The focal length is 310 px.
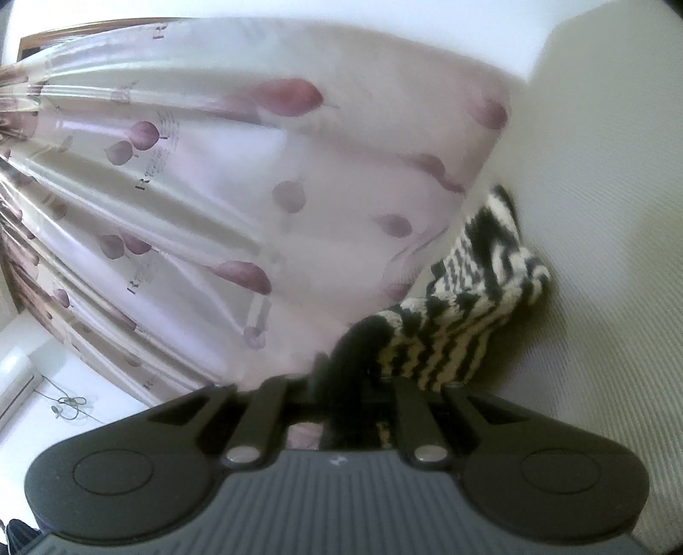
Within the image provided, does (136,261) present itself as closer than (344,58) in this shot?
No

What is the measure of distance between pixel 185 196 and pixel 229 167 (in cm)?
14.2

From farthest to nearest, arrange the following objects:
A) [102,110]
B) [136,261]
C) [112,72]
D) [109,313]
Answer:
1. [109,313]
2. [136,261]
3. [102,110]
4. [112,72]

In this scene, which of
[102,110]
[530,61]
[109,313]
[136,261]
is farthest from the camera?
[109,313]

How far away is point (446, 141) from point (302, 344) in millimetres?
655

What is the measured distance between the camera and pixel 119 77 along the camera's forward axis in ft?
1.672

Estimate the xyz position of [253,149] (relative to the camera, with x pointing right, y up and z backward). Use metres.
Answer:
(-0.178, 0.285, -0.621)

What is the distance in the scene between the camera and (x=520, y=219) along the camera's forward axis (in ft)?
1.008

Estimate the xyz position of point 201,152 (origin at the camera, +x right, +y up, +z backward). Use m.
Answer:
(-0.316, 0.305, -0.650)

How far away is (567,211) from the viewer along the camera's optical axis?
0.717 feet

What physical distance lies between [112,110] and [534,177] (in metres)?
0.998

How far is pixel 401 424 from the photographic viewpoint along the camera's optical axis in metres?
0.068

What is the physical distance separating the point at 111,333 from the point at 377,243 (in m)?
1.144

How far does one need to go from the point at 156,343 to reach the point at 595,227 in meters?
1.174

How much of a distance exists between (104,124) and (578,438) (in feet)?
3.698

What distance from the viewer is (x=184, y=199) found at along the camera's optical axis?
0.697m

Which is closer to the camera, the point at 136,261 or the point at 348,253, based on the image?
the point at 348,253

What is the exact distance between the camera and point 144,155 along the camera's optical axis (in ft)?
2.331

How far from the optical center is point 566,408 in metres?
0.140

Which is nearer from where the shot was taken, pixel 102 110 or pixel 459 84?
pixel 459 84

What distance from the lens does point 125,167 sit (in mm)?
730

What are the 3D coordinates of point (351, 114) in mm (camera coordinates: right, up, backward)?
(24, 295, -500)

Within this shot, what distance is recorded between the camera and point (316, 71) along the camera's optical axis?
48.0 centimetres
